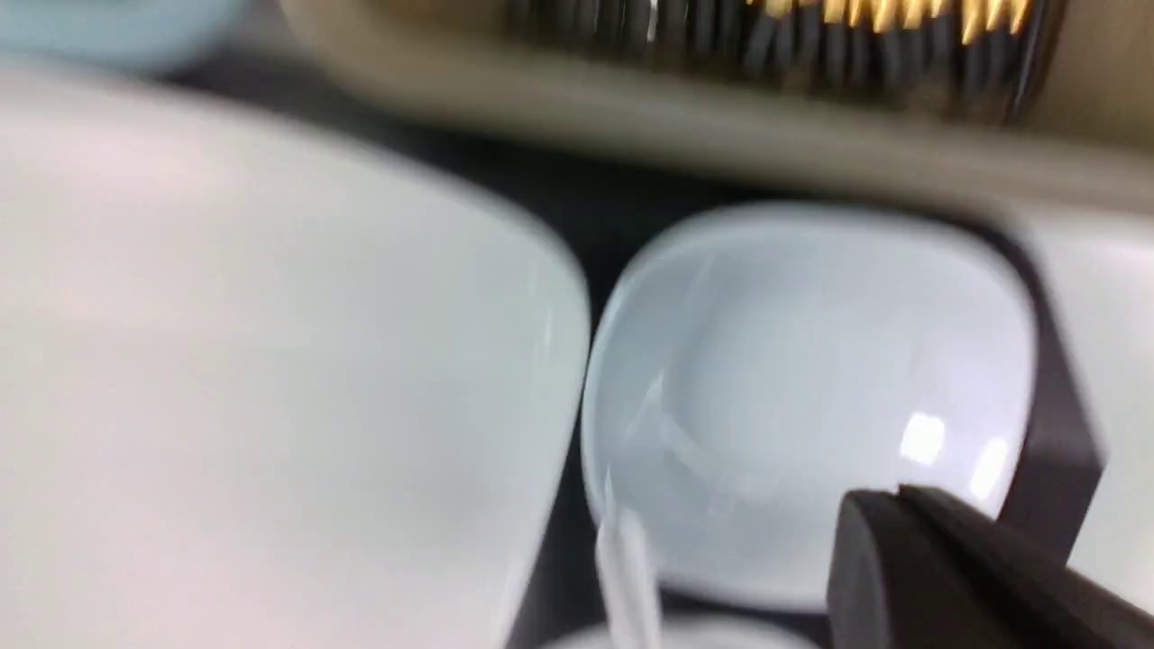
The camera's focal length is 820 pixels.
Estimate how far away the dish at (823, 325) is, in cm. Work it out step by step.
Actual size ≈ 13.7 cm
Opposite edges: (586, 385), (1024, 429)
Size in the image = √((1024 - 586)² + (429 - 385)²) = 440 px
Distance from the camera = focal length × actual size / size in the image = 820 × 13.7 / 440 = 25.5 cm
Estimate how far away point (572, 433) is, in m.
0.259
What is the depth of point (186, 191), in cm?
24.0
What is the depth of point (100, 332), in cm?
24.9
